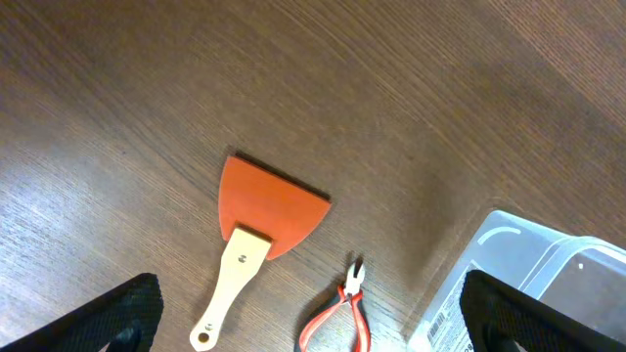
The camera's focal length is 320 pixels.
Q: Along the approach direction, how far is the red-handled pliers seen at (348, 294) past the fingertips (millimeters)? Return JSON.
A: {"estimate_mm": 147}
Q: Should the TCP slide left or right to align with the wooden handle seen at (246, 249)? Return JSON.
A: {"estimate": "left"}
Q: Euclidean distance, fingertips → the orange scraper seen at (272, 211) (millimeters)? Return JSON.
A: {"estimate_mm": 185}
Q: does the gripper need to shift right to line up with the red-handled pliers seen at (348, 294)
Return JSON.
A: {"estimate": true}
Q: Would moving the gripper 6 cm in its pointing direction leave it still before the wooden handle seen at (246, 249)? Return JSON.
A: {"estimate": true}
